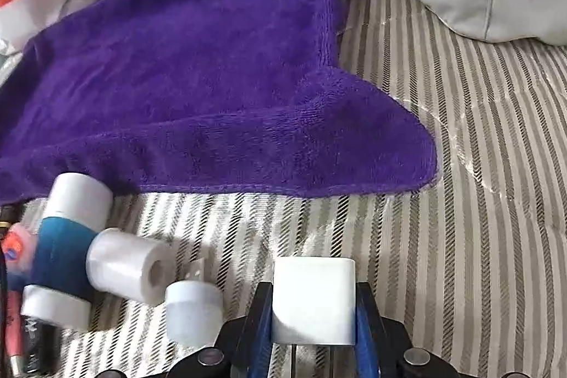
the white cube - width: 0.026 m.
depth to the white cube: 0.104 m.
